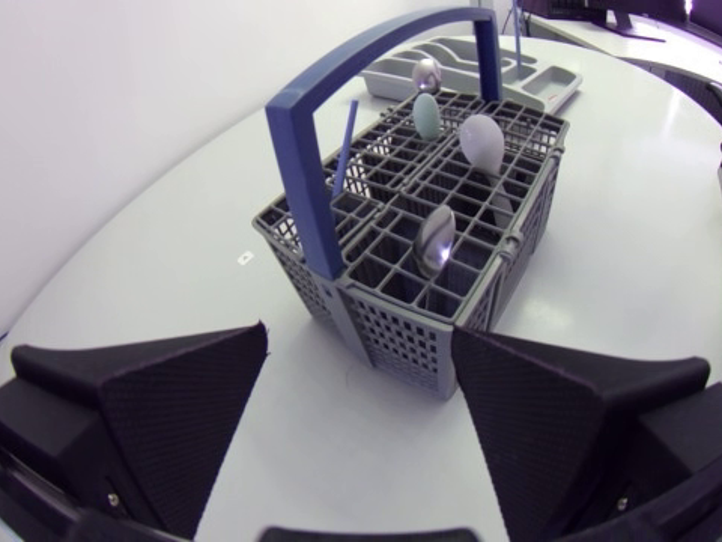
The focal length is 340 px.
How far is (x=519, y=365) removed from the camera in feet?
0.204

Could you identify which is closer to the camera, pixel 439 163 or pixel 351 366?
pixel 439 163

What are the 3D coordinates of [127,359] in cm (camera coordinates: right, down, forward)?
(-4.4, 1.7, 5.2)

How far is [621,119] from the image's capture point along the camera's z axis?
1.352ft

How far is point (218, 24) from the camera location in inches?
20.12

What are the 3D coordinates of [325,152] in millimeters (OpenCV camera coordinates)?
(-53, -174, 482)

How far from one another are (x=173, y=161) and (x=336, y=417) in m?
0.602

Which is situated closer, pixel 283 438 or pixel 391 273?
pixel 391 273

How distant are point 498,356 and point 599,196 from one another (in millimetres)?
364

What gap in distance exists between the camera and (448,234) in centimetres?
14.9

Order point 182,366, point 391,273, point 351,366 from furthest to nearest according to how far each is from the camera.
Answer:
point 351,366 > point 391,273 > point 182,366

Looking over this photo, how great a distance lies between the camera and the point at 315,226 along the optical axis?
14.4cm

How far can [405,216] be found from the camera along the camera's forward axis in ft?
0.616

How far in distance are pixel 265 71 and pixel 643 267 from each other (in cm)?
77.5

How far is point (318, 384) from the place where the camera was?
0.262 metres

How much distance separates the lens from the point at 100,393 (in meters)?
0.039

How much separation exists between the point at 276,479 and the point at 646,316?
1.097 feet

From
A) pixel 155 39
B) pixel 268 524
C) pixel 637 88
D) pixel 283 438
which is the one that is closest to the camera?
pixel 268 524

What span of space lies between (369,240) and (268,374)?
0.162 meters

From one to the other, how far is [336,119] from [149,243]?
1.218 feet

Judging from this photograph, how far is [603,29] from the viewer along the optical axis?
0.845 metres

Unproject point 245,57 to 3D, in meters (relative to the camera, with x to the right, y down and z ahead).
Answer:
(-0.251, -0.450, 0.597)

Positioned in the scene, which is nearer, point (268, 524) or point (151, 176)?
point (268, 524)
